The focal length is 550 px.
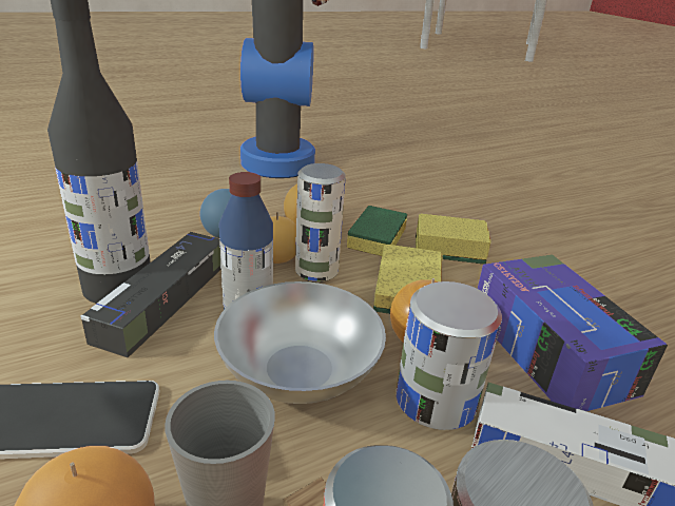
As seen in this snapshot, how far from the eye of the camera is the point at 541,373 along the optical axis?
0.519 meters

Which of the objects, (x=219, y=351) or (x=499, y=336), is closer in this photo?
(x=219, y=351)

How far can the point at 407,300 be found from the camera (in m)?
0.533

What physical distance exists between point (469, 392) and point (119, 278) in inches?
14.73

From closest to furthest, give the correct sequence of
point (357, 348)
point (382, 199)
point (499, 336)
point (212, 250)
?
point (357, 348) → point (499, 336) → point (212, 250) → point (382, 199)

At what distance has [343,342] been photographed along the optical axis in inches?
21.50

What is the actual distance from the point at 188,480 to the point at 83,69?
370 mm

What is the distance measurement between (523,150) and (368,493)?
0.974 meters

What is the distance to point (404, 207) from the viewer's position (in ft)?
2.793

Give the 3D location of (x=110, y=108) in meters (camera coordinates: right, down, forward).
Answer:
(-0.212, -0.135, 0.510)

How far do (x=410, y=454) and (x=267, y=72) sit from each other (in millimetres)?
682

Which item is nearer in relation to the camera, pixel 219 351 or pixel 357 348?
pixel 219 351

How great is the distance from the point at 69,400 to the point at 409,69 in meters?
1.501

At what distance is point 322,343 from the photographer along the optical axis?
55.3 centimetres

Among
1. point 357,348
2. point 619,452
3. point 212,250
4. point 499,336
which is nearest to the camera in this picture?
point 619,452

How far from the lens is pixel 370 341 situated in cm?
52.0

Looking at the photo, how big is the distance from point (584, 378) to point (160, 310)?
0.406 metres

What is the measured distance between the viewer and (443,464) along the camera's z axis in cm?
44.3

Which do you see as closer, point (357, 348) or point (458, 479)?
point (458, 479)

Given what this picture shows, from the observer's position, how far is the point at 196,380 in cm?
50.6

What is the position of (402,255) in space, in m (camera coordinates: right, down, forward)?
(0.079, 0.003, 0.672)

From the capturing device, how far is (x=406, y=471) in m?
0.290

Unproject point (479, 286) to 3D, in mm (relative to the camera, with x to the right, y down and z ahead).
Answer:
(156, 36, 602)
